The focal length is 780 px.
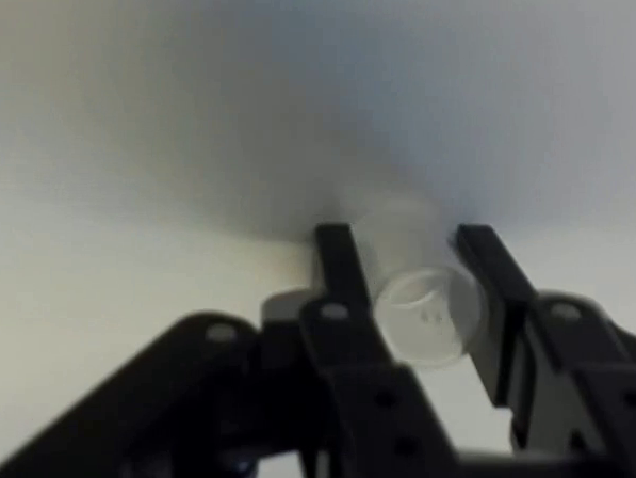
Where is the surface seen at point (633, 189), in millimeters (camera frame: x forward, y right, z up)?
(177, 69, 11)

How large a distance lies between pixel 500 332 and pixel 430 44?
0.061 meters

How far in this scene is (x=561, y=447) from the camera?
0.363ft

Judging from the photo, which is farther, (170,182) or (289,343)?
(170,182)

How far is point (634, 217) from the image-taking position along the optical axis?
179 mm

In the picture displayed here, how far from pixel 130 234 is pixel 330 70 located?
0.182ft

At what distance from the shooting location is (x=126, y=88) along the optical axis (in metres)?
0.157

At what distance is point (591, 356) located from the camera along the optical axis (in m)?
0.118

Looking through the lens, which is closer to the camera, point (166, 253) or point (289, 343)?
point (289, 343)

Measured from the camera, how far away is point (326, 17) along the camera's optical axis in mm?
157

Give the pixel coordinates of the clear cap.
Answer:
(428, 318)

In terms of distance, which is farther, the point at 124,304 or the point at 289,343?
the point at 124,304

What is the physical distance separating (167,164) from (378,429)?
8.8 cm

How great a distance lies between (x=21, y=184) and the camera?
161 mm

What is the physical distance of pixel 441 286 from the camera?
153mm

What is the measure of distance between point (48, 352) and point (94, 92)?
0.061 meters

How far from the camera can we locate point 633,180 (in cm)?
17.6

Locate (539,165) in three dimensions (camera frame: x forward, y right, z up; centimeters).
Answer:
(17.3, 4.8, 1.6)
